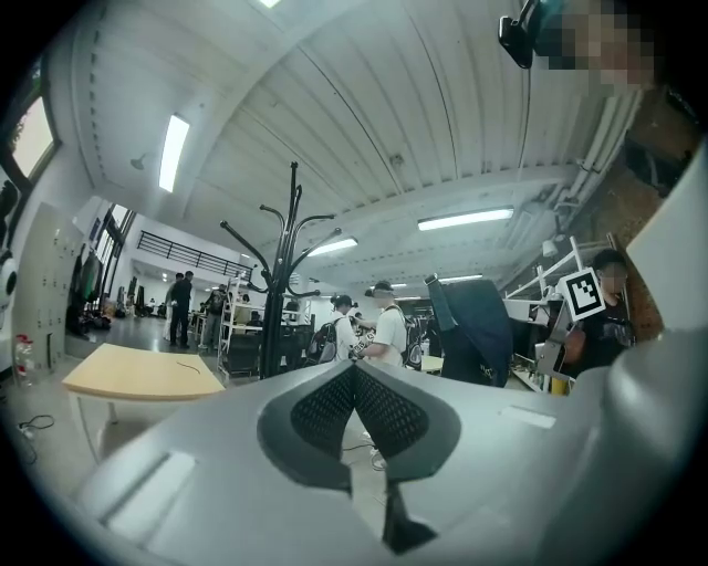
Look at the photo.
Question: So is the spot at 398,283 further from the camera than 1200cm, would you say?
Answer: no

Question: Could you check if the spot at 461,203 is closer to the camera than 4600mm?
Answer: yes

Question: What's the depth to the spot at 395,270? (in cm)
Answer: 442cm

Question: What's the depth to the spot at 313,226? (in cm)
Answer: 266cm

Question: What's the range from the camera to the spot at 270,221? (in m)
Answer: 2.54m

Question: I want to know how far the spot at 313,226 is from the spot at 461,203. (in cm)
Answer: 225cm

